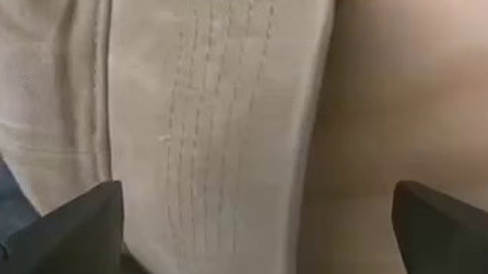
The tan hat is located 8 cm from the end effector's fingertips.
